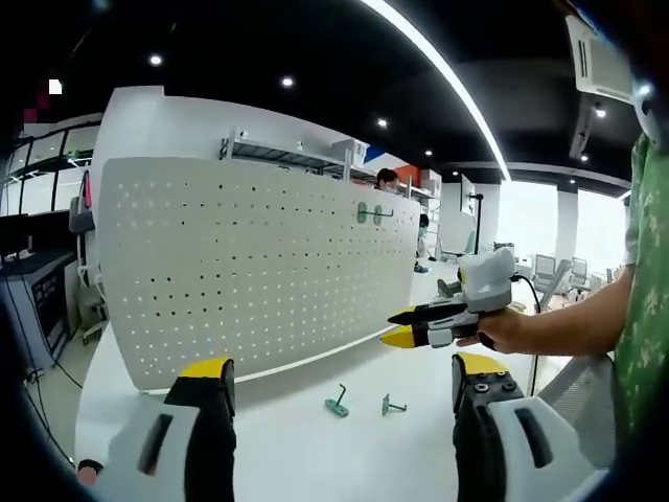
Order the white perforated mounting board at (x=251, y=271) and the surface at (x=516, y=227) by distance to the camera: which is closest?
the white perforated mounting board at (x=251, y=271)
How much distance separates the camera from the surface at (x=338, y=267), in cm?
around 44.0 cm
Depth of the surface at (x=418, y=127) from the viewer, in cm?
around 328.5 cm
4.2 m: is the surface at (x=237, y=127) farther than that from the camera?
no
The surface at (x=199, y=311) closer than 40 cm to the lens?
yes
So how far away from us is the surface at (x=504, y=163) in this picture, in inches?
around 123.7 in
